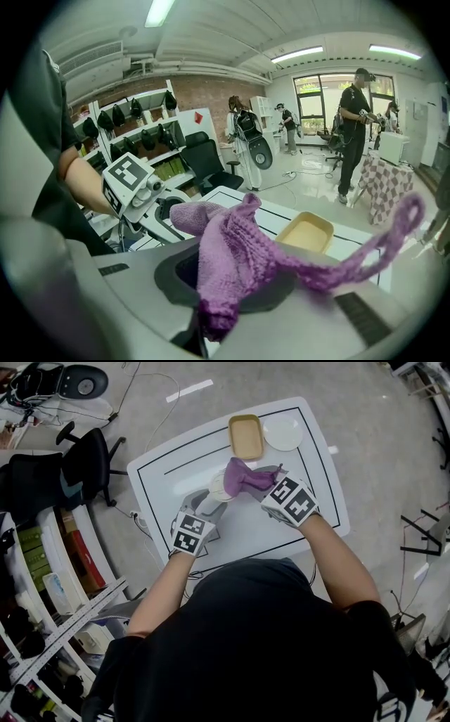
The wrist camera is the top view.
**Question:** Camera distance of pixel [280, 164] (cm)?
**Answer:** 266

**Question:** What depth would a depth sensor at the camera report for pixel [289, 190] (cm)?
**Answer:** 168

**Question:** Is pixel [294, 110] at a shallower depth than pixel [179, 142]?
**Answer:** no

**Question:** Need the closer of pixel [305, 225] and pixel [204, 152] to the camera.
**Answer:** pixel [305, 225]

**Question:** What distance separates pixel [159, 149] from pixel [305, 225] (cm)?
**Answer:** 229

